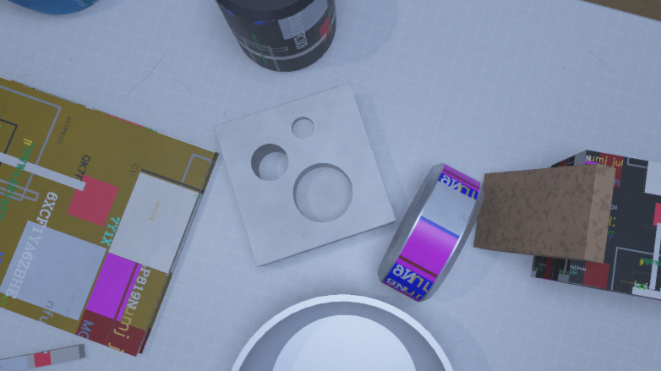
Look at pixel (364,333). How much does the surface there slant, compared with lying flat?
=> 0 deg.
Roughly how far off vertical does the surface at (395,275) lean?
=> 35 deg.
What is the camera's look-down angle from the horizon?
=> 84 deg.
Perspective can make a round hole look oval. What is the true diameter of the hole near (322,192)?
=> 3.9 centimeters.
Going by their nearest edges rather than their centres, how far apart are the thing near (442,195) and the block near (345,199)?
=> 0.4 centimeters.
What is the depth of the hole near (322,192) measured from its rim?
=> 2.1 centimeters.
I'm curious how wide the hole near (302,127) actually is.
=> 1.5 centimeters.
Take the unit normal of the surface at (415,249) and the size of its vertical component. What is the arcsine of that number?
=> 67 deg.
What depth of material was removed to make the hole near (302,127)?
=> 0.9 centimeters.
